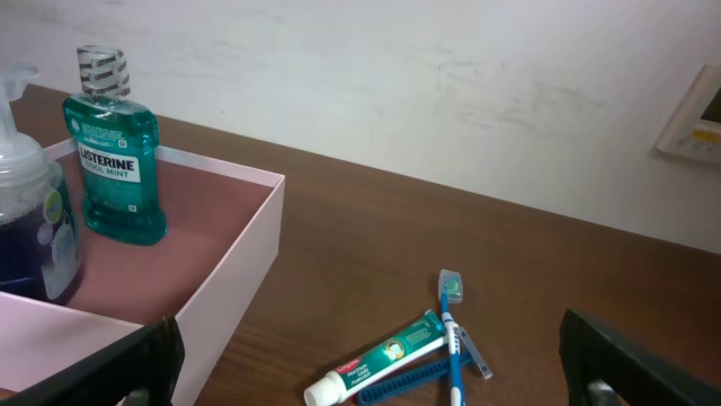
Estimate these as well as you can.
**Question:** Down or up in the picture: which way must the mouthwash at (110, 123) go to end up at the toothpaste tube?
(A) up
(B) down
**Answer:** B

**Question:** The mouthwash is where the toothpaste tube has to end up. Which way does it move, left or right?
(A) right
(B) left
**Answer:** B

